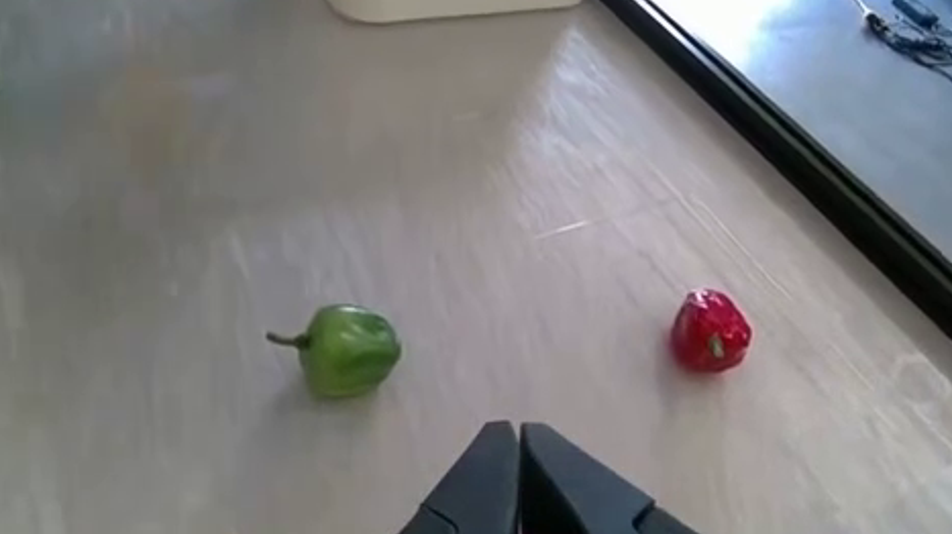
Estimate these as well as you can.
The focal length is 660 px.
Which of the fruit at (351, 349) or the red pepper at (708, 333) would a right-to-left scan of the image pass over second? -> the fruit
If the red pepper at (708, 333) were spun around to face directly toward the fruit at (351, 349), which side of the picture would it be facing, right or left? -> left
